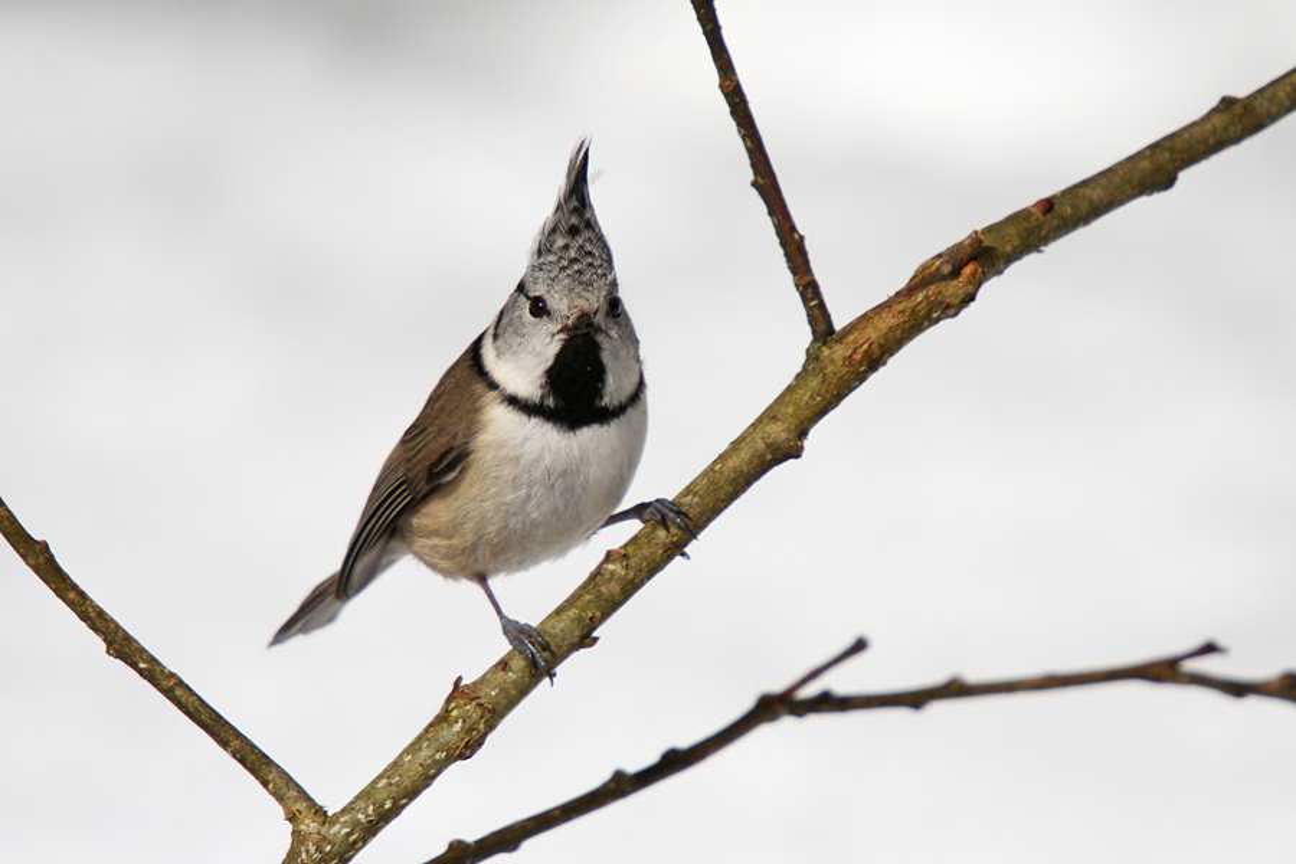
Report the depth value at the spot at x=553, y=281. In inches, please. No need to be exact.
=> 12 in
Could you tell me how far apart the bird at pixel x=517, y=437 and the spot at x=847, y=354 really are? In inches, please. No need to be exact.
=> 3 in
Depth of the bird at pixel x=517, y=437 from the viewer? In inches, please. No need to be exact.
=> 12 in
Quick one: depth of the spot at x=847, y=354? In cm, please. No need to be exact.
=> 25 cm
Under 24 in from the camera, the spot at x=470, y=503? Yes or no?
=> yes
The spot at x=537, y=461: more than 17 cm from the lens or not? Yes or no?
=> yes
